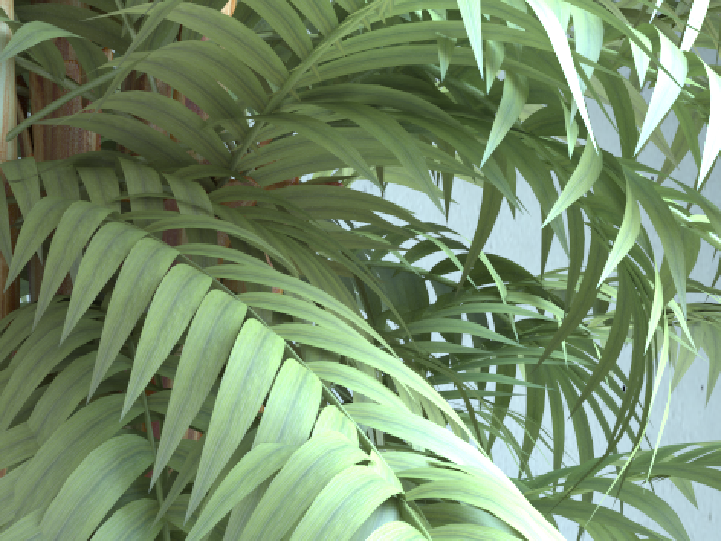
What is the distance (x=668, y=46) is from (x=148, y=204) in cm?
20

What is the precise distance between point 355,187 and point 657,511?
3.86 feet

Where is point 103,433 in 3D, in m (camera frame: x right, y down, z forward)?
(-0.08, 0.05, 0.41)

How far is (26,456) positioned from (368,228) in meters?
0.34

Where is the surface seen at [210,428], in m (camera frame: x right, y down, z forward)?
(-0.04, 0.04, 0.38)

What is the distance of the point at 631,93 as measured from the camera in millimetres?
748

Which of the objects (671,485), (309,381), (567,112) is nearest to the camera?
(309,381)

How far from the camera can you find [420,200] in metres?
1.75

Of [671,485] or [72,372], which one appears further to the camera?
[671,485]

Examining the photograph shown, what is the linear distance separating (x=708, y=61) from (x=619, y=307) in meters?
1.33

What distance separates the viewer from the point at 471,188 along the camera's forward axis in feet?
5.78

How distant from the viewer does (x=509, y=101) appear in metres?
0.49

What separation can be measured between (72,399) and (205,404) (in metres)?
0.04

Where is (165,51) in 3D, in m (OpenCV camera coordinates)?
(-0.07, -0.08, 0.49)

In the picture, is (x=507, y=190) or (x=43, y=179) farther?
(x=43, y=179)

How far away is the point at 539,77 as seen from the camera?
1.63 feet

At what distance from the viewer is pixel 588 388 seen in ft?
1.98

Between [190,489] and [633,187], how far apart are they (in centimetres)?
21

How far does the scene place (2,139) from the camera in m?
0.57

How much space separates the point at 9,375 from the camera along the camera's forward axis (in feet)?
1.47

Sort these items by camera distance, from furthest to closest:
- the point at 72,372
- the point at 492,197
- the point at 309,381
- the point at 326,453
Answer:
the point at 492,197 → the point at 72,372 → the point at 309,381 → the point at 326,453

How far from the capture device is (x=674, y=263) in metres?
0.50
